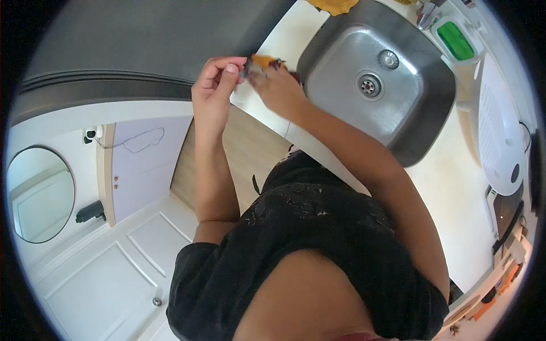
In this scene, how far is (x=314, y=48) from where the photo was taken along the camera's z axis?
440 mm

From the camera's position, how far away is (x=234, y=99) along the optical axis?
38.7 centimetres

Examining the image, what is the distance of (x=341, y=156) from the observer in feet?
0.980

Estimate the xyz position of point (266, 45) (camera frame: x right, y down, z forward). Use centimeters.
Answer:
(-1.9, -29.4, 32.7)

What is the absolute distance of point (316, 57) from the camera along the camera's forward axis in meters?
0.454

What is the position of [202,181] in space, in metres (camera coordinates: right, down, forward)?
(-0.119, 0.014, 0.274)

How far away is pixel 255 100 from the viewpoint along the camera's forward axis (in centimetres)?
37.3

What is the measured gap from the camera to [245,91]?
1.218 ft

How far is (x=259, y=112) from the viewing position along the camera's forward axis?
38.0 cm

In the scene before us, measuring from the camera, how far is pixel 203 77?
18.6 centimetres

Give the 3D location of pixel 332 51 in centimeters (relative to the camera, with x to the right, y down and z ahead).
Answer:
(18.8, -39.1, 44.4)

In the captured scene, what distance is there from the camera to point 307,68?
0.466 meters
